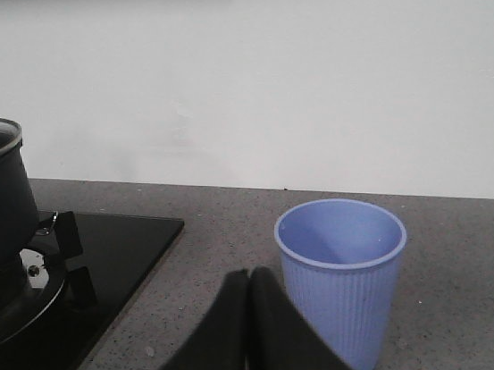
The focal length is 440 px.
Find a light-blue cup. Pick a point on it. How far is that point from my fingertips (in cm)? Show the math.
Where the fingertips would meet: pixel (256, 301), depth ≈ 11.7 cm
Light-blue cup: pixel (342, 246), depth ≈ 32.0 cm
Forward = object depth − fingertip depth = 32.0 − 11.7 = 20.3 cm
Right of the fingertips ≈ 6.4 cm
Down from the fingertips ≈ 1.4 cm
Straight-line distance = √(forward² + right² + down²) = √(20.3² + 6.4² + 1.4²) = 21.3 cm
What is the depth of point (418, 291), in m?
0.38
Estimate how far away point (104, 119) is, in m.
0.60
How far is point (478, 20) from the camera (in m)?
0.45
